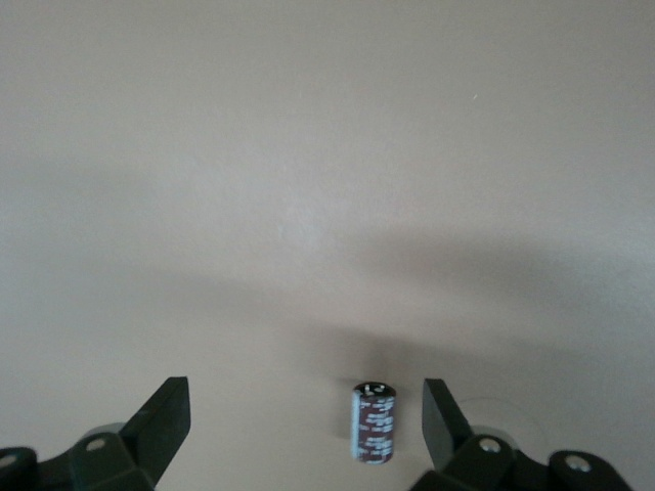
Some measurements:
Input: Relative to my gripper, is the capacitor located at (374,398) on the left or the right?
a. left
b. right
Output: b. right
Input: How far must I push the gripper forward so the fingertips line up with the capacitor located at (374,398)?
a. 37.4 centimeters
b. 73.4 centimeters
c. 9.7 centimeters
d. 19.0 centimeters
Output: c. 9.7 centimeters
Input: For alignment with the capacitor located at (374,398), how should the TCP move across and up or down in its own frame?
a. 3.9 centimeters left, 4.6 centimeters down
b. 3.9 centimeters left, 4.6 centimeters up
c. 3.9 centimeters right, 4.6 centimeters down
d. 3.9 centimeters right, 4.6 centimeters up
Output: c. 3.9 centimeters right, 4.6 centimeters down
